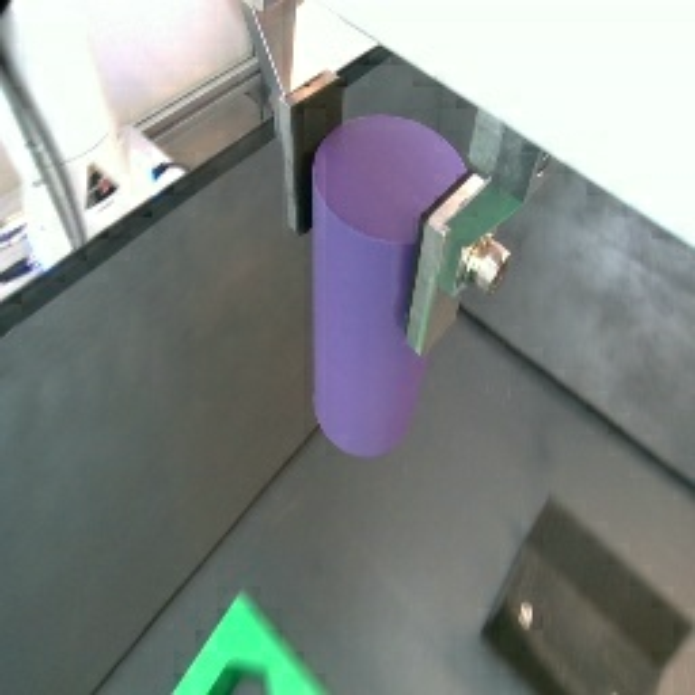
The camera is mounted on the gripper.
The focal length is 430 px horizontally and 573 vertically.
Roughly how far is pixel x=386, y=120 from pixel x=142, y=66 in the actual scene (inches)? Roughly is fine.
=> about 32 inches
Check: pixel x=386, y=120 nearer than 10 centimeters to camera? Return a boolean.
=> false
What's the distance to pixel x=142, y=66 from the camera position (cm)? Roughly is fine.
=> about 80 centimeters
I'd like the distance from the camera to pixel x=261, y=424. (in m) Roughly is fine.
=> about 0.41 meters
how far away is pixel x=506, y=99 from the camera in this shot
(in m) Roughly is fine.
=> about 0.07 meters
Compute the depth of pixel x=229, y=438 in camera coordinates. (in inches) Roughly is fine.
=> about 16 inches
